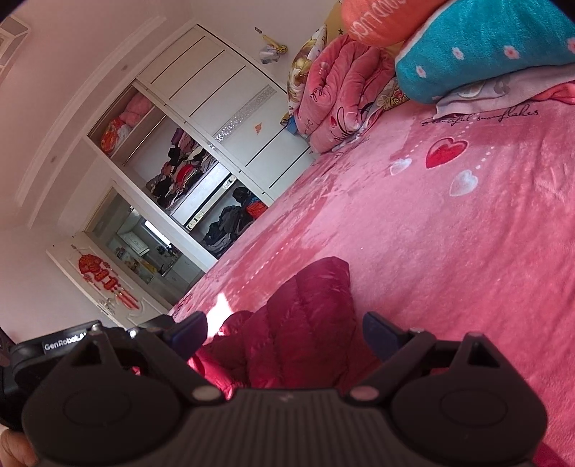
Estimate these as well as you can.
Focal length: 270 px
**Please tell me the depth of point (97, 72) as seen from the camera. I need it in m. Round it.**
1.50 metres or so.

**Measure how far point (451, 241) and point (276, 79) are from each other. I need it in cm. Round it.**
The distance is about 243 centimetres.

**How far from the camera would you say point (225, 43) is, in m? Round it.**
Approximately 1.93 metres.

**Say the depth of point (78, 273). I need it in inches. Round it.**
That's 84 inches.

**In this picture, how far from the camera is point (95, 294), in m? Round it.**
Looks like 2.16 metres.

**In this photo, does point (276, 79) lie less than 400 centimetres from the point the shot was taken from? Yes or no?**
Yes

